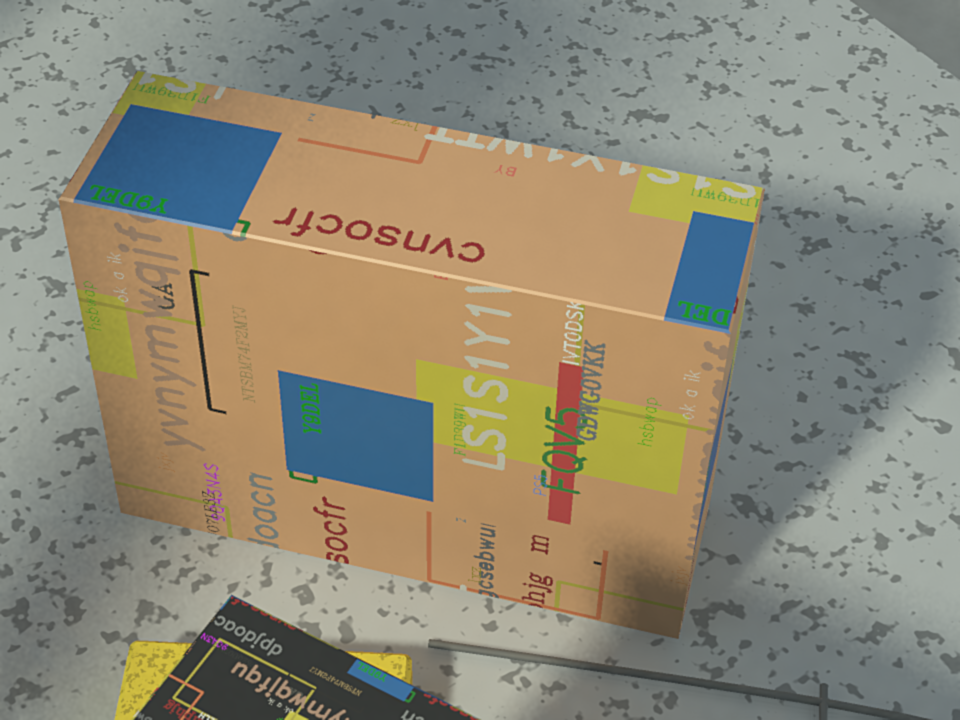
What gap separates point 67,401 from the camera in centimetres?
76.8

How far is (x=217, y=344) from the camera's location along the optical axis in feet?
2.100

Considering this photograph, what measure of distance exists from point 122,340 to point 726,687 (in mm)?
247

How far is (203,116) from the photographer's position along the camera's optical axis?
2.084ft

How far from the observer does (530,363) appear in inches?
23.88

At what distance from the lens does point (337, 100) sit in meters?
0.898

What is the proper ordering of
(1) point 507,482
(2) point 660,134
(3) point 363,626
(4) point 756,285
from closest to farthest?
(1) point 507,482, (3) point 363,626, (4) point 756,285, (2) point 660,134

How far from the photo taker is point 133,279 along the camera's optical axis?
627mm

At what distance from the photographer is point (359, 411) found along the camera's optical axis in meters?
0.647

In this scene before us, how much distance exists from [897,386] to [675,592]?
6.50 inches

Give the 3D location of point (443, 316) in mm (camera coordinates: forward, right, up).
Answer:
(601, -12, 14)

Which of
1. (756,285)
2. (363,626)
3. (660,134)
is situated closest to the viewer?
(363,626)

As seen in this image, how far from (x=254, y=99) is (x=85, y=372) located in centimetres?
18.7

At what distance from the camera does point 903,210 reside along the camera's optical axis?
85.4 centimetres

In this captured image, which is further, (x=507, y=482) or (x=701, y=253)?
(x=507, y=482)

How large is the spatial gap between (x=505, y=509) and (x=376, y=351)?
8.3 cm

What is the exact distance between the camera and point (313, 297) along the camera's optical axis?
24.03 inches

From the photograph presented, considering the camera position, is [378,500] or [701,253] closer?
[701,253]

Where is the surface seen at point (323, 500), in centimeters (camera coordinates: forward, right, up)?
(68.9, -5.7, -5.1)

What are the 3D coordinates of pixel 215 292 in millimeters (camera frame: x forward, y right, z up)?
(621, -87, 22)

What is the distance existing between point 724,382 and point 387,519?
0.476 ft

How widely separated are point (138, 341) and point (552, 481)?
150 mm

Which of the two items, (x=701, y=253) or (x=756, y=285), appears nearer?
(x=701, y=253)
